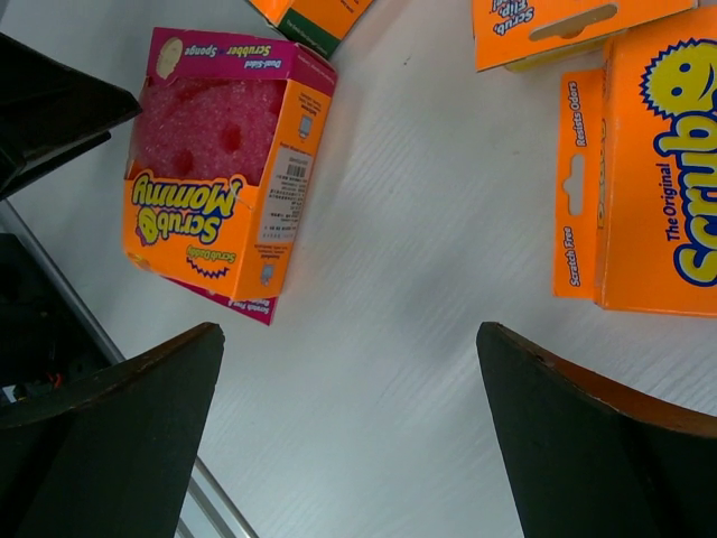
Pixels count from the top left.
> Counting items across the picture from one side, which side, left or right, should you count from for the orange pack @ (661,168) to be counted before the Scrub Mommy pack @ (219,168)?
Right.
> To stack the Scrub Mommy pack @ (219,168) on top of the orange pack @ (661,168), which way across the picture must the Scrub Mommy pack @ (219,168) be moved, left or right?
Right.
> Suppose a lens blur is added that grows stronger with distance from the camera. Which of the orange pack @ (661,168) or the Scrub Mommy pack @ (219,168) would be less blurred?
The orange pack.
